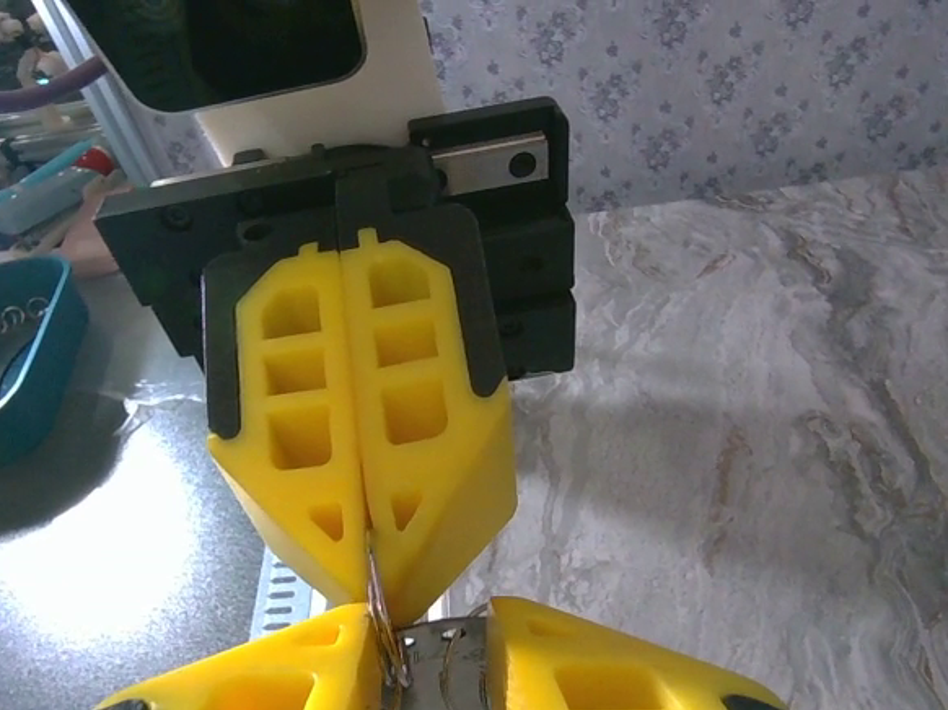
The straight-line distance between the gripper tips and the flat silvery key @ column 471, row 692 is 1.1 centimetres.
